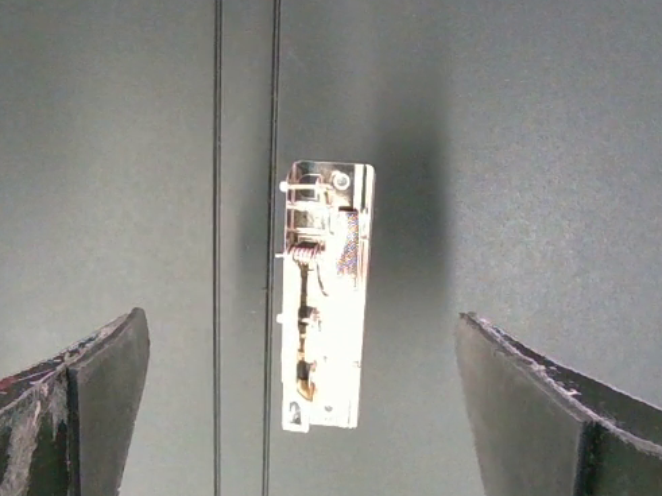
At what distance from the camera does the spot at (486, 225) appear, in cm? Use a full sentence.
The camera is separated from the spot at (486, 225) by 20.4 cm.
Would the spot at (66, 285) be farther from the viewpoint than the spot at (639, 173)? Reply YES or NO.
YES.
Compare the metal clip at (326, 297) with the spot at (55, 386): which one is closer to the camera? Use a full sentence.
Weighing the metal clip at (326, 297) against the spot at (55, 386) for camera distance, the nearer is the spot at (55, 386).
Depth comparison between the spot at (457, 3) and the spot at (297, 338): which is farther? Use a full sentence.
Ranking the spot at (457, 3) and the spot at (297, 338) by depth, the farther comes out as the spot at (297, 338).
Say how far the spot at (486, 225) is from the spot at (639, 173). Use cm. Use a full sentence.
The distance from the spot at (486, 225) to the spot at (639, 173) is 5.3 cm.
